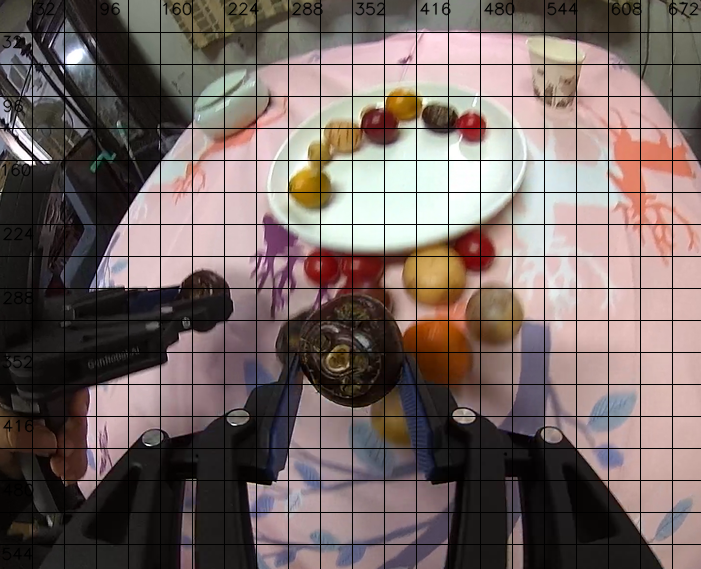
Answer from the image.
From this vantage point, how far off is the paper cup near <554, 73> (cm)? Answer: About 20.7 cm
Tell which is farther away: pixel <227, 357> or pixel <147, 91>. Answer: Pixel <147, 91>
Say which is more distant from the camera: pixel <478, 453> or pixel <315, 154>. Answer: Pixel <315, 154>
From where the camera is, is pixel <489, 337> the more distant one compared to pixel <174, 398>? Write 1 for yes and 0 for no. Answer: 0
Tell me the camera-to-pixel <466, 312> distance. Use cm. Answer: About 19.1 cm
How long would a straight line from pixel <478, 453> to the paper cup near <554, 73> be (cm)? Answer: About 36.2 cm
